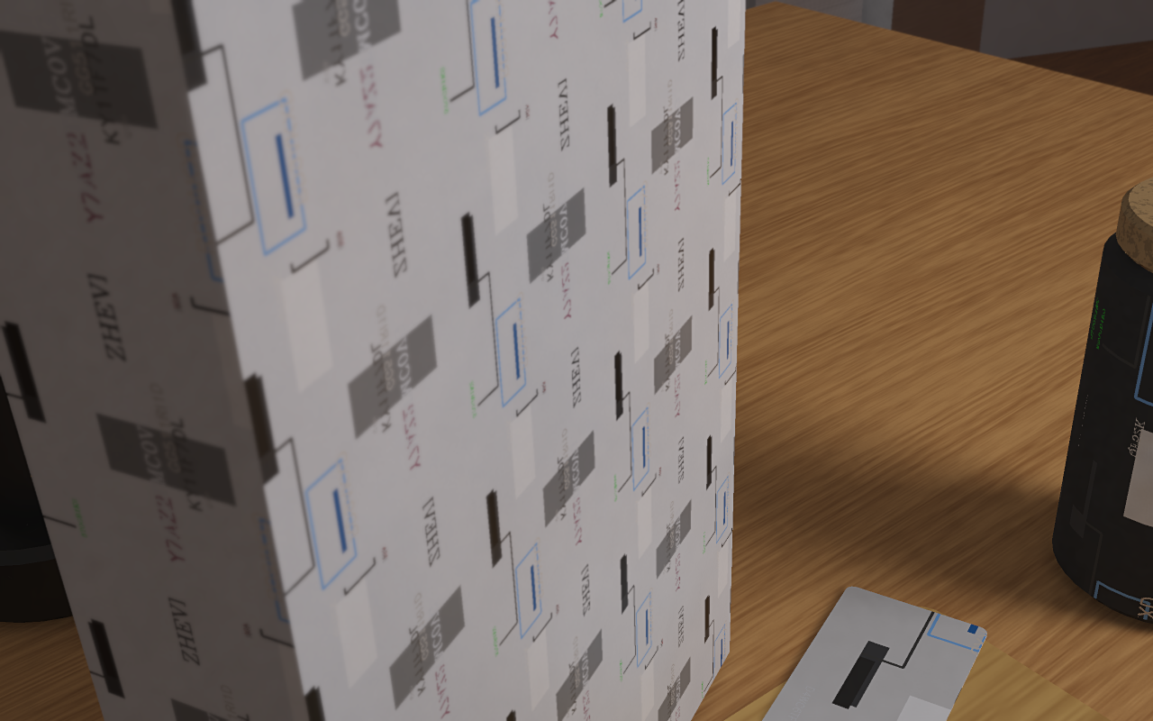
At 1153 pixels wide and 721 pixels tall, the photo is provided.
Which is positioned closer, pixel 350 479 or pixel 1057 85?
pixel 350 479

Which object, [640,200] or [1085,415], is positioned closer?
[640,200]

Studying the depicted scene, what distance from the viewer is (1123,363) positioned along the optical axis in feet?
1.471

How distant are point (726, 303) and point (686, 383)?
0.033 metres

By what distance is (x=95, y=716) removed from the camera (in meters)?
0.468

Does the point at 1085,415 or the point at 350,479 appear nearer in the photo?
the point at 350,479

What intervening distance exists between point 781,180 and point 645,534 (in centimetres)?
52.6

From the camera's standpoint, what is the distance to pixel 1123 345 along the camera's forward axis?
446 millimetres

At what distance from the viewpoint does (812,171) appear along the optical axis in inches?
34.29

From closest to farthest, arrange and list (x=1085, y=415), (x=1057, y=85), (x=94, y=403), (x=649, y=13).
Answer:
(x=94, y=403), (x=649, y=13), (x=1085, y=415), (x=1057, y=85)

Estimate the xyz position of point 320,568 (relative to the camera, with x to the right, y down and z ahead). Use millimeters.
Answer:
(-44, 35, 227)

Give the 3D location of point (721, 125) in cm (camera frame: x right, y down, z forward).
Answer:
(4.0, -6.4, 36.4)

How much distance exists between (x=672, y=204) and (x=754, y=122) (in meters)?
0.634

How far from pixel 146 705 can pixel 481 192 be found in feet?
0.386

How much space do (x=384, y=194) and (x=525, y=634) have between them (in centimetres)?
12.9

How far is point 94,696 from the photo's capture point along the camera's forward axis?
18.78 inches

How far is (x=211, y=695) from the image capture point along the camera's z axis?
0.799 feet

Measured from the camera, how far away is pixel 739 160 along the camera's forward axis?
1.262ft

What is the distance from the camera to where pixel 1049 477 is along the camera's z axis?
1.866 ft

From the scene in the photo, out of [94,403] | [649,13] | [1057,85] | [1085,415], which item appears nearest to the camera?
[94,403]

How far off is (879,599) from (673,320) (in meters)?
0.195

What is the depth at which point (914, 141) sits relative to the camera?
909 mm

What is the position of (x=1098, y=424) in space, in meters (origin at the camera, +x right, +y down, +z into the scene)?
(0.184, 0.022, 0.468)
